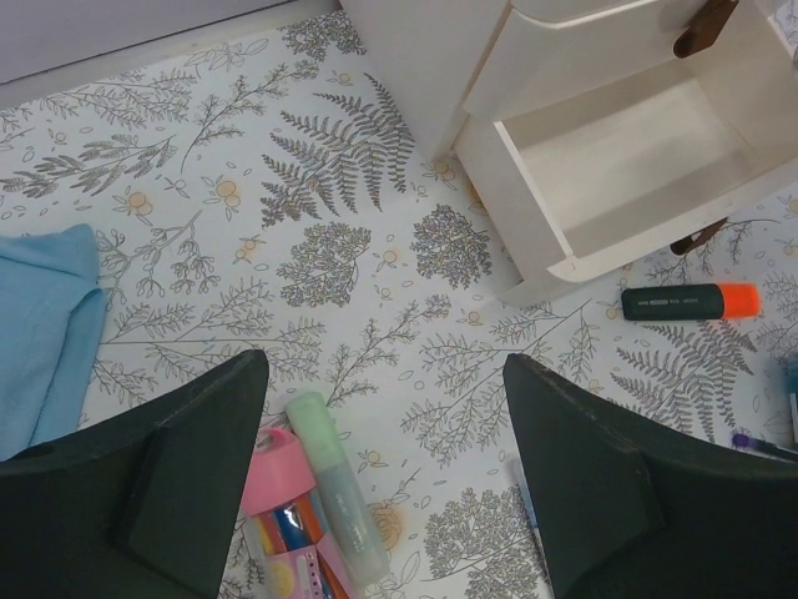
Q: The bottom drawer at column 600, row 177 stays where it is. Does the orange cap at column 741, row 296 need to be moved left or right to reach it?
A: left
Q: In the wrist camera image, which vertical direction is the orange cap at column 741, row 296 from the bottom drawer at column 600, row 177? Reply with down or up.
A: down
